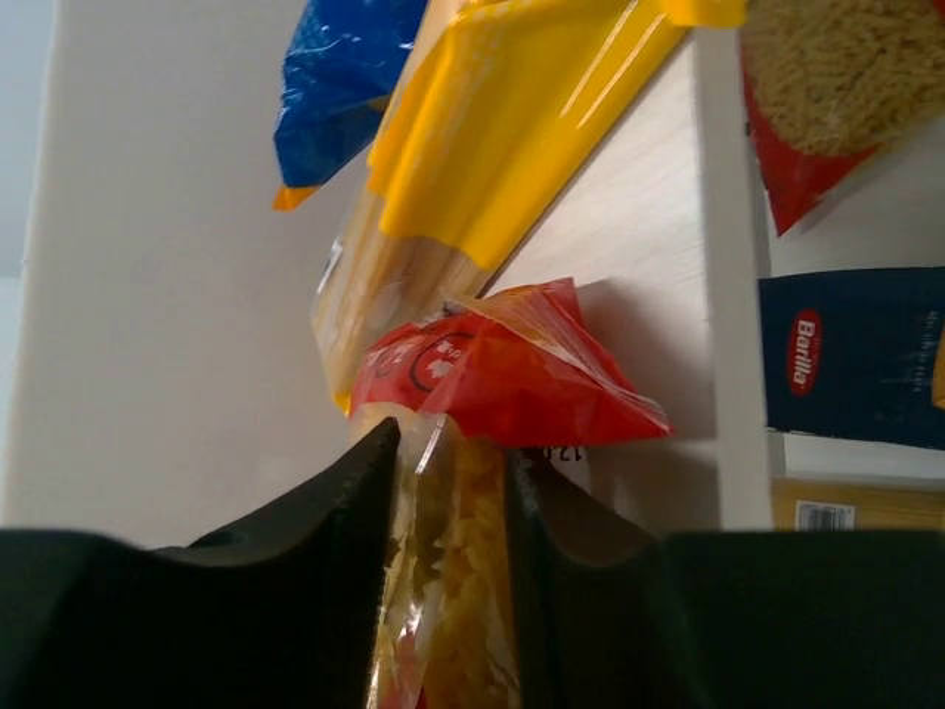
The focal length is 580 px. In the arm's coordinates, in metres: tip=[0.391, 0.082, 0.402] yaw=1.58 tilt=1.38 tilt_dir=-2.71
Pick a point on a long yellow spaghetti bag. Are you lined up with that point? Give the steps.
Long yellow spaghetti bag: pixel (510, 89)
Spot straight below the gripper: (878, 451)
Offset right in the picture ≈ 0.020 m (measured in the arm's xy plane; from this camera angle, the point appears left of the landing spot)
Offset up in the picture ≈ 0.089 m
Picture right, in the arm's axes = (cos(yaw), sin(yaw)) = (cos(1.58), sin(1.58)) = (-0.009, 1.000)
Picture up, in the arm's axes = (-sin(yaw), cos(yaw)) = (-1.000, -0.009)
Move = offset right × picture right + offset up × picture up = 0.020 × (-0.009, 1.000) + 0.089 × (-1.000, -0.009) = (-0.089, 0.019) m
New position = tip + move = (0.391, 0.082) + (-0.089, 0.019) = (0.302, 0.101) m
Length of the move = √((-0.089)² + 0.019²) = 0.091 m
Lined up (within 0.02 m)? 0.091 ≥ 0.02, so no
